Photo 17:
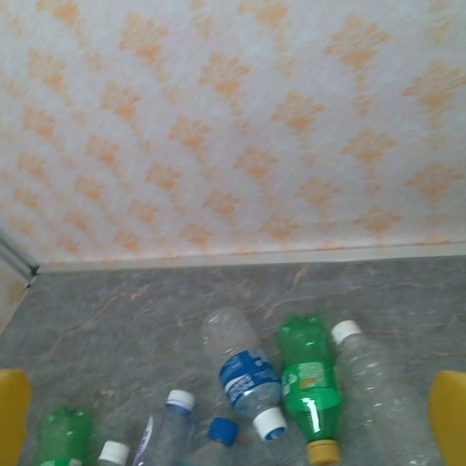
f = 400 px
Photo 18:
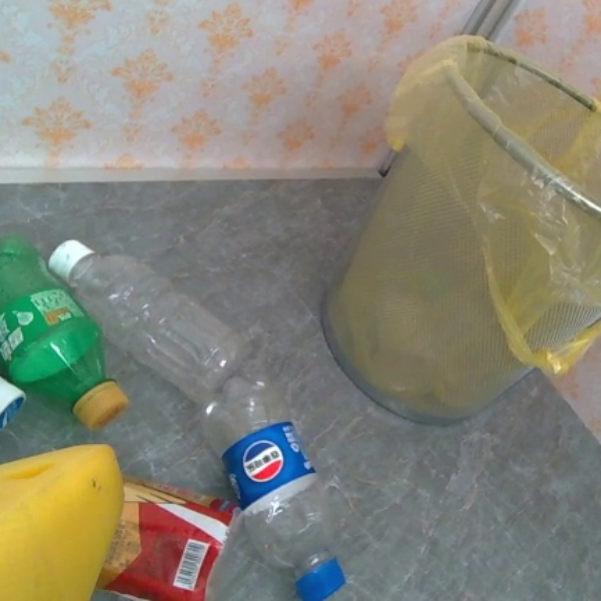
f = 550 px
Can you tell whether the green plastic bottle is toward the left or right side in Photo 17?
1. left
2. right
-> 2
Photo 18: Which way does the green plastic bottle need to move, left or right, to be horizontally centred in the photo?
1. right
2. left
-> 1
